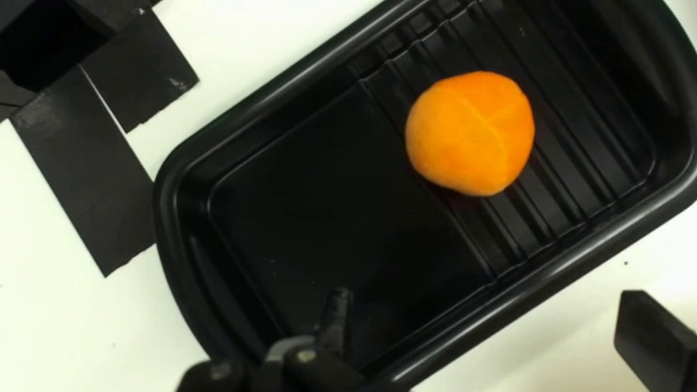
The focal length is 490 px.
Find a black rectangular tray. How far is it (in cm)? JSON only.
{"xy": [600, 251], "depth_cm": 21.8}
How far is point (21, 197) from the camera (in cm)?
26.8
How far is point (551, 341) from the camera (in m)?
0.25
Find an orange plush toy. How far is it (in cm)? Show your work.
Pixel: (472, 135)
Endpoints: (409, 110), (531, 150)
Span in the image = √((531 − 409)² + (150 − 110)²) = 128 px
Actual span ≈ 5.6 cm
Distance = focal length × actual span / span in the image = 490 × 5.6 / 128 = 21.4 cm
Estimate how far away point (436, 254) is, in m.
0.25
